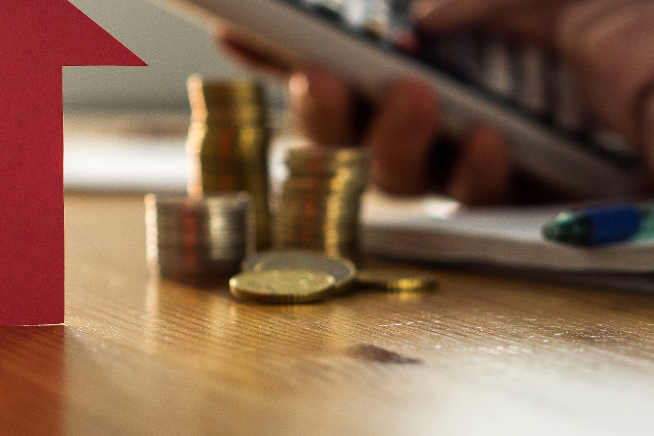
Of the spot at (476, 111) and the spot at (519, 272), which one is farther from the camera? Looking at the spot at (519, 272) and the spot at (476, 111), the one further back is the spot at (476, 111).
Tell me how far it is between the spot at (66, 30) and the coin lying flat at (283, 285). Between the spot at (66, 30) and the coin lying flat at (283, 285), the distance is 2.9 inches.
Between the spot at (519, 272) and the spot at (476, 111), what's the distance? distance from the spot at (519, 272) to the spot at (476, 111) is roughly 3.6 inches
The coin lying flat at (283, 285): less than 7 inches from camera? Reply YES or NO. NO
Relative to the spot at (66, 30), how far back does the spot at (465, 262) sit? The front-to-back separation from the spot at (66, 30) back to the spot at (465, 262) is 2.7 inches.
